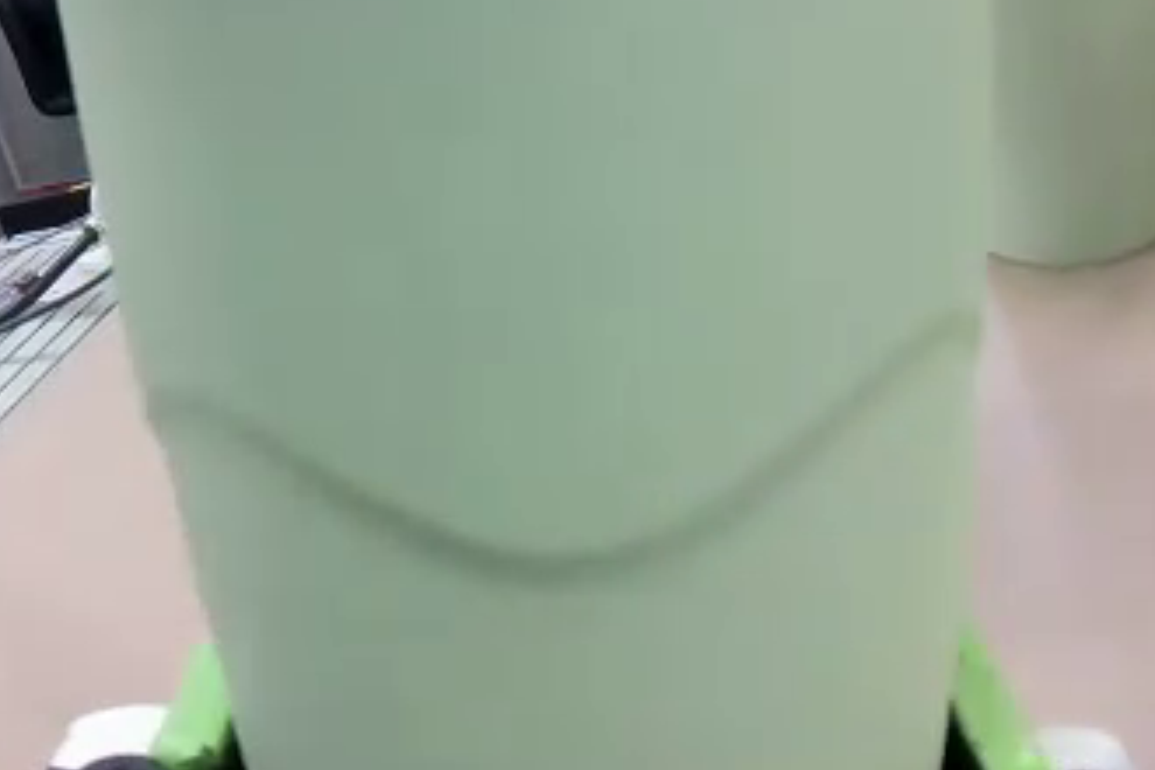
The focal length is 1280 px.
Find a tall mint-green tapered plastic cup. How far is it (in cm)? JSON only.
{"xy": [530, 75], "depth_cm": 6.6}
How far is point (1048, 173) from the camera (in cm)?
31.5
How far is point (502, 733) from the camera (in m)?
0.081
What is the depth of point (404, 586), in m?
0.079
